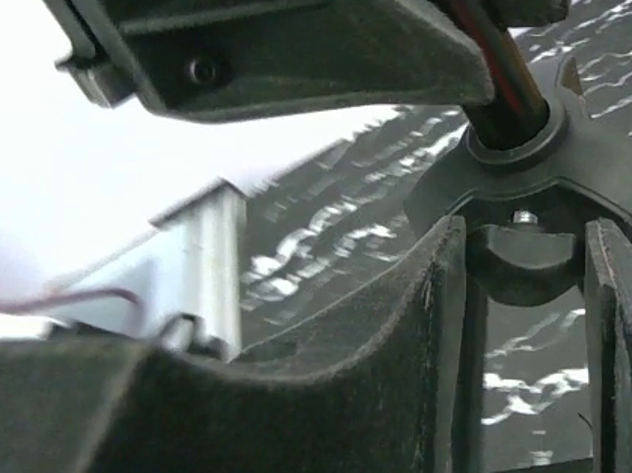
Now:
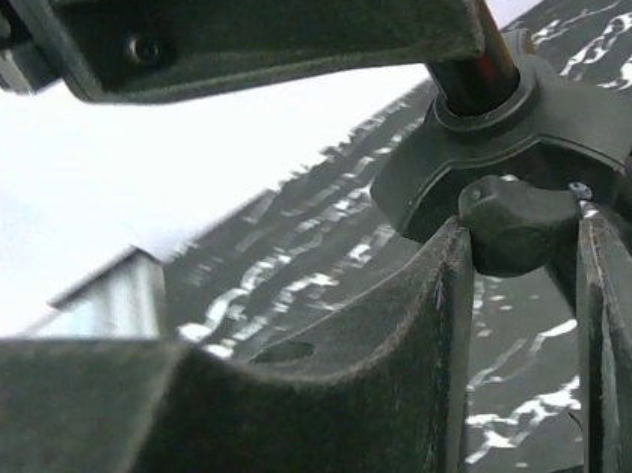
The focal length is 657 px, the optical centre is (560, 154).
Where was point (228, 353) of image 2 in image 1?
[293, 288]
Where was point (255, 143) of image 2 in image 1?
hidden
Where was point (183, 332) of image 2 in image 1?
[256, 263]
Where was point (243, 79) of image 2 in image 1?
moved
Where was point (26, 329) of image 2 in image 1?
[129, 242]
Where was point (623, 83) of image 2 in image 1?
out of view
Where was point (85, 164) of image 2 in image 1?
hidden
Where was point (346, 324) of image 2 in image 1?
on the gripper
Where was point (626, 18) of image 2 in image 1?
out of view
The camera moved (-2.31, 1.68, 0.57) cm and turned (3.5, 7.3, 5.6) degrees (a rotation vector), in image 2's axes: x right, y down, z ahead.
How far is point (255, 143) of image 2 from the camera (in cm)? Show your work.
In image 1: hidden, so can't triangulate
Depth by eye ≈ 65.6 cm
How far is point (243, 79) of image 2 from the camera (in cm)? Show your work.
In image 1: it moved, so can't triangulate
Depth by eye ≈ 12.9 cm
